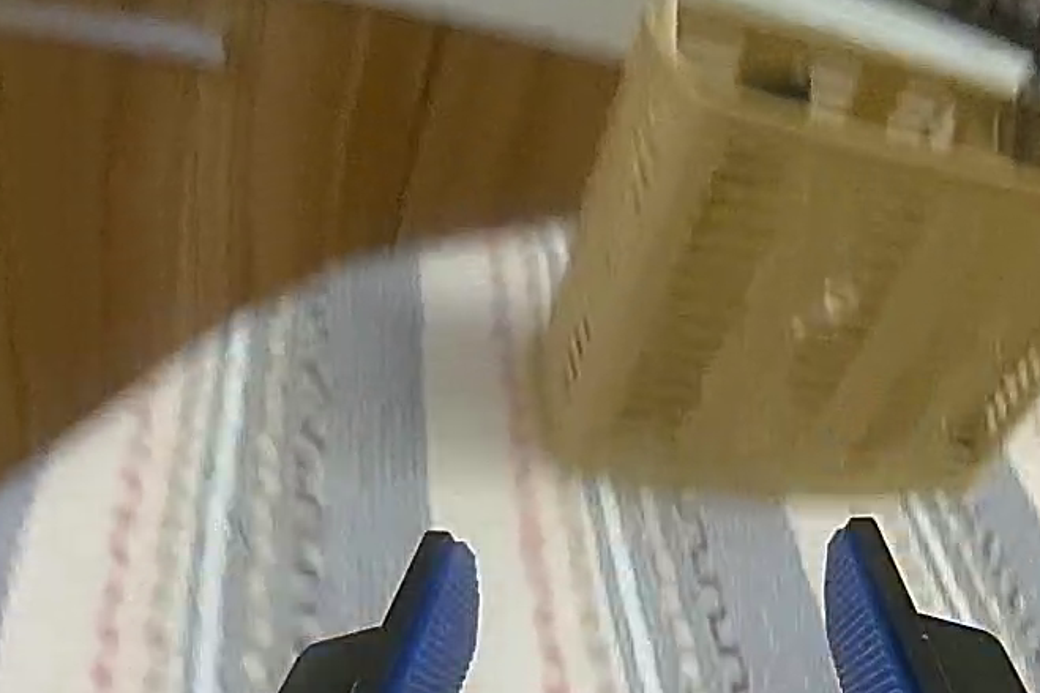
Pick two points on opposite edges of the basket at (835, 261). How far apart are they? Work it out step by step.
Real size ~ 16.1 cm
Edge pixels: (728, 489), (923, 70)
Size in pixels = sqrt((923 - 728)**2 + (489 - 70)**2) = 462 px
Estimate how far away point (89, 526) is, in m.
0.238
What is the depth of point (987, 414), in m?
0.343
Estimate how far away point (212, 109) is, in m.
0.450
